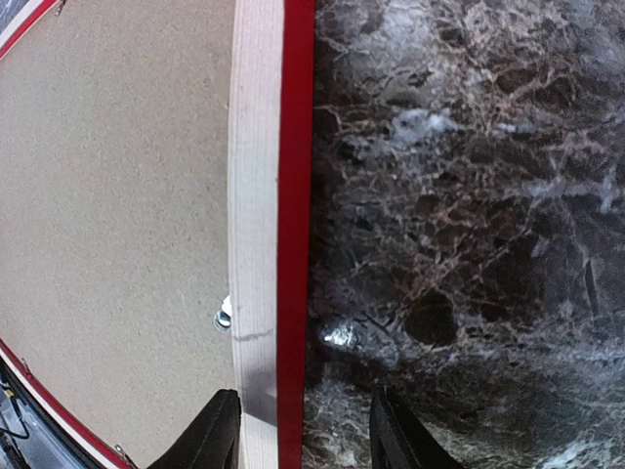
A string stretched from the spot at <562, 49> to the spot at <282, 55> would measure 78 mm.
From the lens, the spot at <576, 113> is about 64 mm away.
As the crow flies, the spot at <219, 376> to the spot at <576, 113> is 147 mm.
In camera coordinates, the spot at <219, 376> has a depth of 119 mm.
